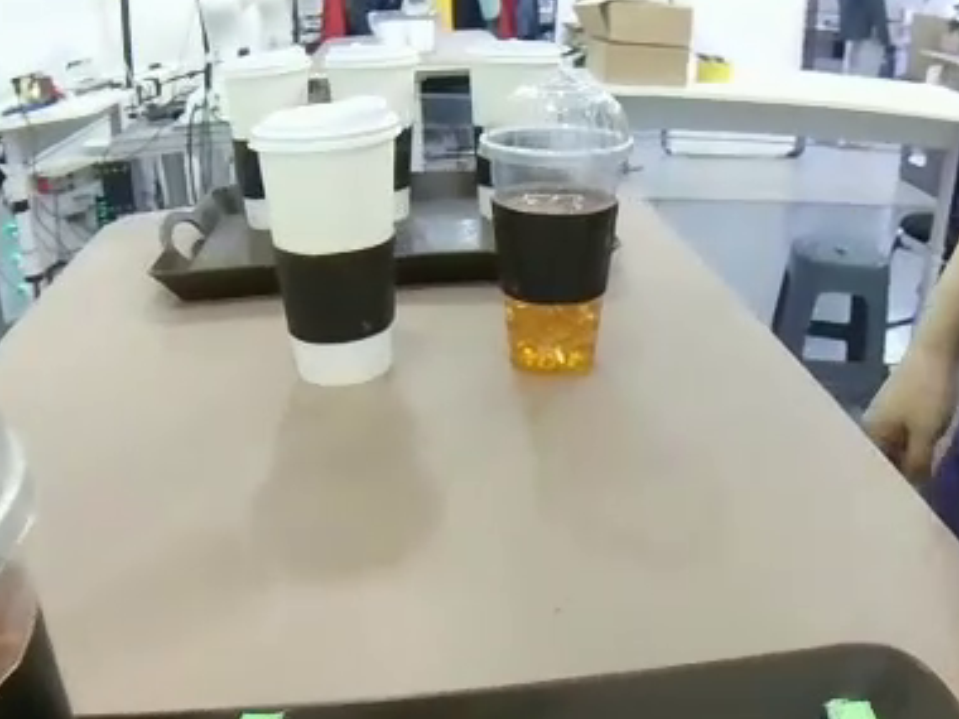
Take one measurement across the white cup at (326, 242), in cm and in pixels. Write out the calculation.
True size ≈ 7.1 cm
Edge pixels: (273, 242), (392, 242)
Size in the image = 392 - 273 = 119 px
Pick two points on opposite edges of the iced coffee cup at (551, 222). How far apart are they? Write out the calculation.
True size ≈ 7.3 cm
Edge pixels: (492, 212), (614, 233)
Size in the image = √((614 - 492)² + (233 - 212)²) = 124 px
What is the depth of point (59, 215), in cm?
278.6
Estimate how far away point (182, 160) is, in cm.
239.5
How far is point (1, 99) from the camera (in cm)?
217.2
